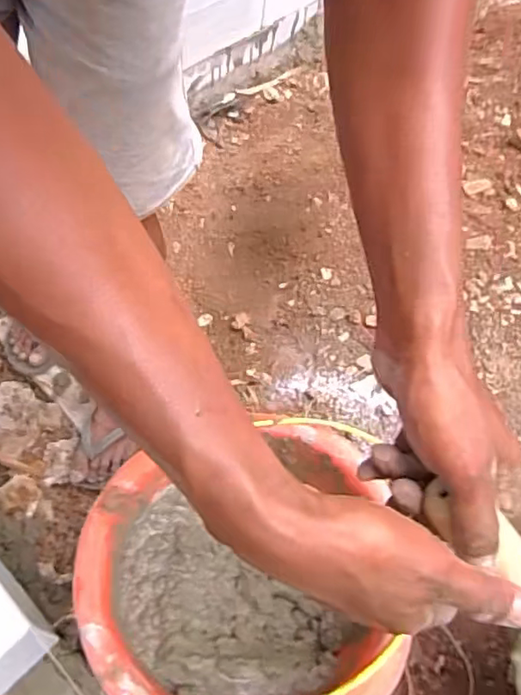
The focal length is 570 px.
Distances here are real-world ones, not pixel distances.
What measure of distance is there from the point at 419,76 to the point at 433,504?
0.237m

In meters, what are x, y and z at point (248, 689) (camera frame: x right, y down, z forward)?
(-0.012, 0.296, 0.501)

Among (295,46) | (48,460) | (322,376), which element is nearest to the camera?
(322,376)

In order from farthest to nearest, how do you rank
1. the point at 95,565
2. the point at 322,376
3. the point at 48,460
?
the point at 48,460, the point at 322,376, the point at 95,565

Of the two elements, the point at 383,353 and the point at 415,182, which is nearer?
the point at 415,182

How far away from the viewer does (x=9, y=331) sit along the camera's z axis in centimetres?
104.4

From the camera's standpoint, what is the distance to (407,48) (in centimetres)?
29.8

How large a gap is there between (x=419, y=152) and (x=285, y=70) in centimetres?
133.7

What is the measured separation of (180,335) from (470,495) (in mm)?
176

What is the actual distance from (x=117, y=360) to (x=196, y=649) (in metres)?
0.380

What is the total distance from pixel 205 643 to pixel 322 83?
133.8 cm

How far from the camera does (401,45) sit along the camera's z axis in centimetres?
29.9

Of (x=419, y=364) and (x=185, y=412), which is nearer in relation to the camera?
(x=185, y=412)

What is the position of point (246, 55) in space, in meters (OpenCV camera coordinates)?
(-0.037, -0.739, 1.433)

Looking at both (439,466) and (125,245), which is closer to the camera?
(125,245)

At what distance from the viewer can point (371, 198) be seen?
0.322 metres

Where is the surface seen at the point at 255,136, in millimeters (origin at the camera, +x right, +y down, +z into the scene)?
(-13, -491, 1320)

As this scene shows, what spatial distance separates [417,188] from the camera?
1.006 ft

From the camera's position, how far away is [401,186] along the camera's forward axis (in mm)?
310

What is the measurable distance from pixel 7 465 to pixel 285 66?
118.6cm

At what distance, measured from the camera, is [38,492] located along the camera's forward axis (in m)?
0.950

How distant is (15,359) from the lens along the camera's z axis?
1.024 m

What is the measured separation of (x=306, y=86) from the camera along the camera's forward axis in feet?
4.839
